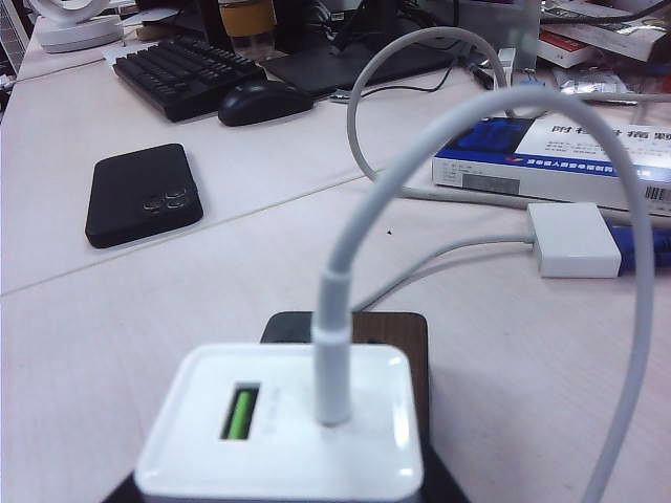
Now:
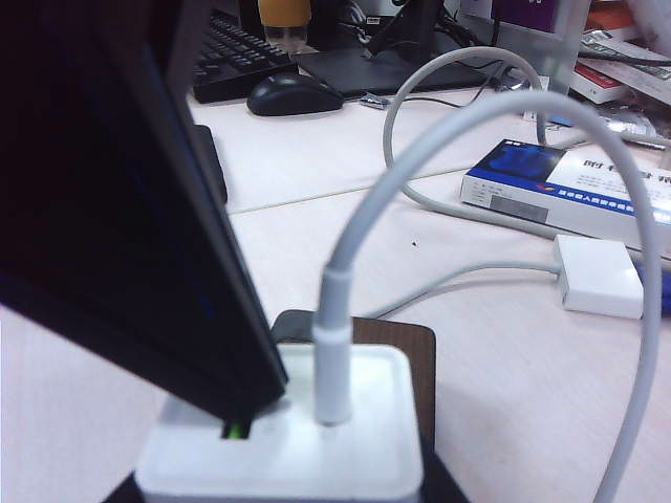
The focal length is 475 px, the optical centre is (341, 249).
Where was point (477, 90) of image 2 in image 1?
[445, 72]
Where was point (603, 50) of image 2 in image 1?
[565, 14]
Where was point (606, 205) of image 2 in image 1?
[575, 168]
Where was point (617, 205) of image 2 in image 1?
[586, 167]
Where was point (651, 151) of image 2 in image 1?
[622, 107]
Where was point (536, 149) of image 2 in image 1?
[503, 122]
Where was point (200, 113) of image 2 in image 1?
[173, 132]
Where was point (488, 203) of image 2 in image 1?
[459, 182]
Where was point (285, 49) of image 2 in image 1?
[252, 57]
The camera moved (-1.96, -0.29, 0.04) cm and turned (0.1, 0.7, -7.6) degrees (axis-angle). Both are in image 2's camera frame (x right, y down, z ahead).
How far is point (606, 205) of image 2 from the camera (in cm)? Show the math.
Same point in image 1: (575, 168)
Lens distortion: small
Corrected for the turn = (575, 168) rotated by (-0.1, -0.7, 7.6) degrees = (576, 200)
Disparity in x = 576 - 606 = -30 px
Pixels from centre = 576 - 341 = 235 px
Depth = (focal length * move right - pixels from centre * move ahead) / disparity = (475 * (-1.96) - 235 * 0.04) / (-30) = (-931 - 9.4) / (-30) = -940.4 / (-30) = 31.3 cm
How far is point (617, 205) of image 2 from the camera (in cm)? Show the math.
Same point in image 1: (586, 167)
Lens distortion: small
Corrected for the turn = (586, 167) rotated by (-0.1, -0.7, 7.6) degrees = (587, 201)
Disparity in x = 587 - 617 = -30 px
Pixels from centre = 587 - 341 = 246 px
Depth = (focal length * move right - pixels from centre * move ahead) / disparity = (475 * (-1.96) - 246 * 0.04) / (-30) = (-931 - 9.84) / (-30) = -940.84 / (-30) = 31.4 cm
